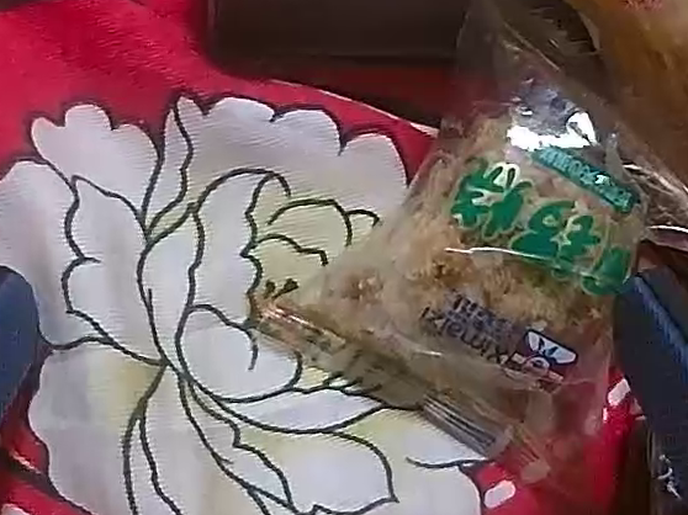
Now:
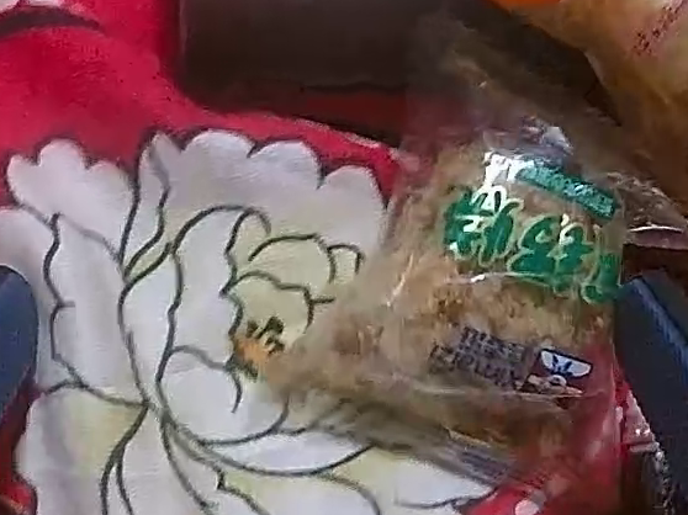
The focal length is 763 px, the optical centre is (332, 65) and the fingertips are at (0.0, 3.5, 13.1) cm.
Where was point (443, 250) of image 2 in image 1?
[449, 218]
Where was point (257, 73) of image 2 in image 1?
[285, 48]
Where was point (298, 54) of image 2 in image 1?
[323, 26]
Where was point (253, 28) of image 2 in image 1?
[280, 0]
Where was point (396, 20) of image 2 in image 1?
out of view
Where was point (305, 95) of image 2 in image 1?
[329, 65]
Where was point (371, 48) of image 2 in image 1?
[394, 23]
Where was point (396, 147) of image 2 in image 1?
[416, 120]
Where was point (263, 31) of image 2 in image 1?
[289, 3]
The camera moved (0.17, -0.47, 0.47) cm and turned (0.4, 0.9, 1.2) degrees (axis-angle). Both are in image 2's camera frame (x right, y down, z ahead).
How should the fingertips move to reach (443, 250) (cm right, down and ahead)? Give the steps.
In image 1: (449, 218)
Lens distortion: too large to triangulate
Depth ≈ 10.7 cm
Right of the camera = (x − centre x) × depth / focal length = (443 − 332) × 10.7 / 763 = 1.6 cm
Down from the camera = (y − centre y) × depth / focal length = (250 − 65) × 10.7 / 763 = 2.6 cm
Offset = (right, down, depth) − fingertips = (1.6, 2.6, 10.7) − (0.0, 3.5, 13.1) = (1.6, -0.9, -2.4) cm
Between the fingers? maybe
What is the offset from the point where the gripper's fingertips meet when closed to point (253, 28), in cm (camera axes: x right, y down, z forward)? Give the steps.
In image 1: (280, 0)
Lens distortion: too large to triangulate
Depth ≈ 13.7 cm
Right of the camera = (x − centre x) × depth / focal length = (253 − 332) × 13.7 / 763 = -1.4 cm
Down from the camera = (y − centre y) × depth / focal length = (28 − 65) × 13.7 / 763 = -0.7 cm
Offset = (right, down, depth) − fingertips = (-1.4, -0.7, 13.7) − (0.0, 3.5, 13.1) = (-1.4, -4.2, 0.6) cm
Between the fingers? no
